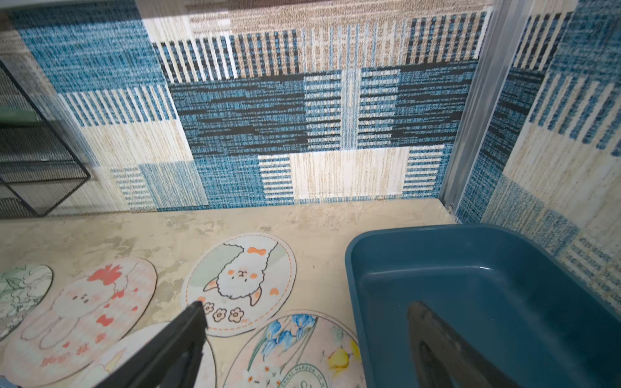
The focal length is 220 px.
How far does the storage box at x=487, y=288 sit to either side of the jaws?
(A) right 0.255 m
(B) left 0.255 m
A
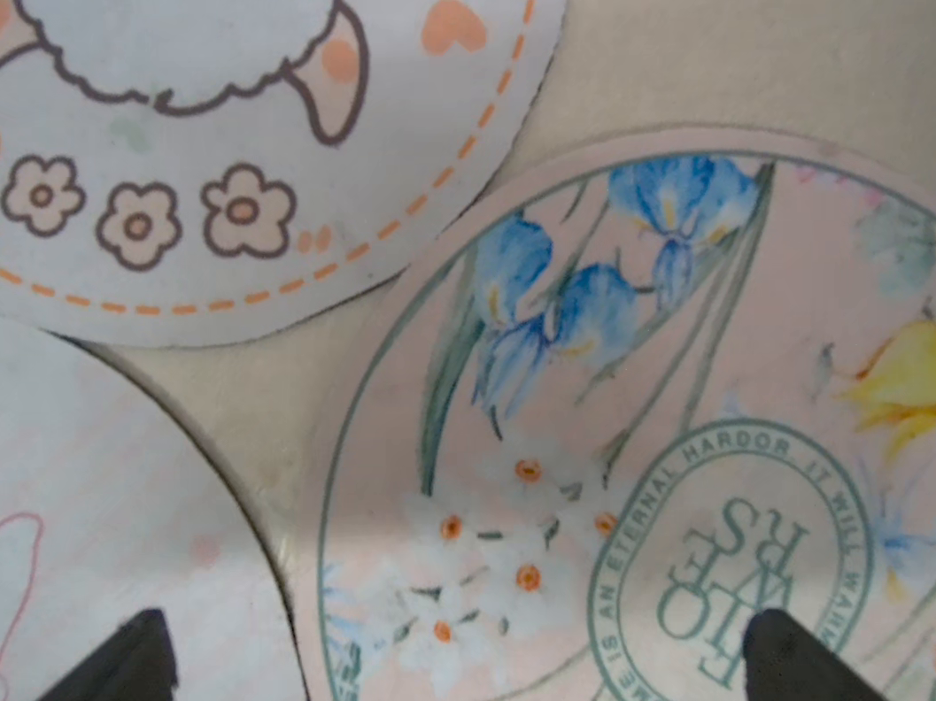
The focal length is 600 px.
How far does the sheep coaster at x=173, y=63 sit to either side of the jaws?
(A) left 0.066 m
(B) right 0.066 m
A
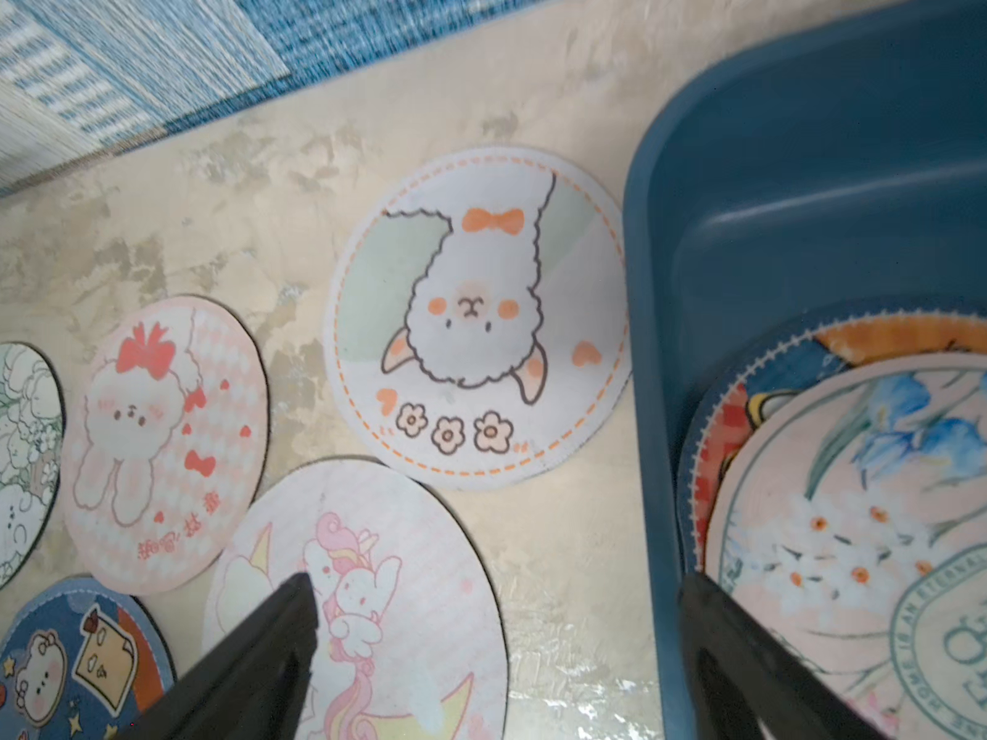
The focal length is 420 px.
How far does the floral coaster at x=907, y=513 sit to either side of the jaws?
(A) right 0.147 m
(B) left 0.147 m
A
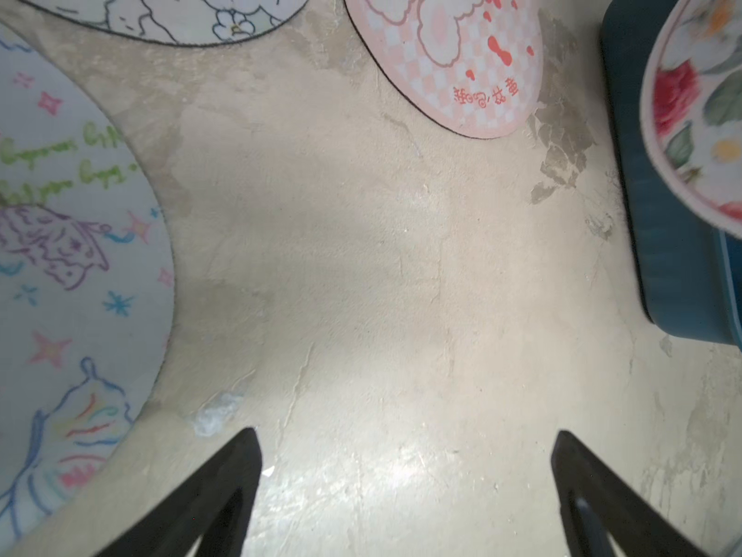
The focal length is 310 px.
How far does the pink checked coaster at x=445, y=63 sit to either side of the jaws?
right 0.020 m
